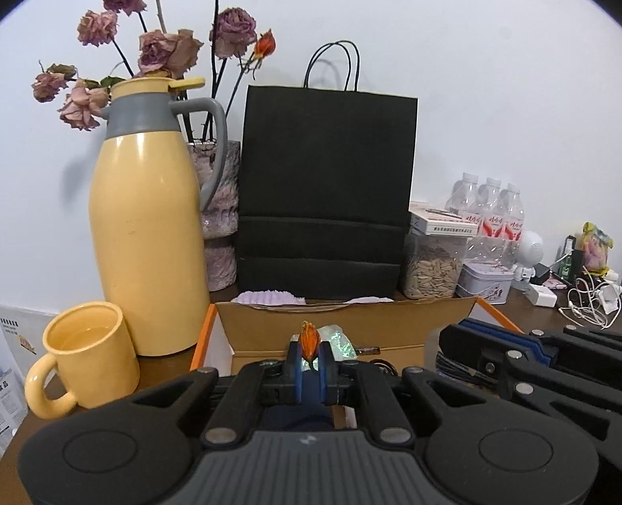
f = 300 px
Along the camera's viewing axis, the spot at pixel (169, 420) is 5.7cm out.
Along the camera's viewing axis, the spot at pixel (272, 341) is 31.8cm out.
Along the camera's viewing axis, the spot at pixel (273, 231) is 44.1cm out.
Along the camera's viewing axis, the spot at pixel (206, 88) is 44.4cm out.
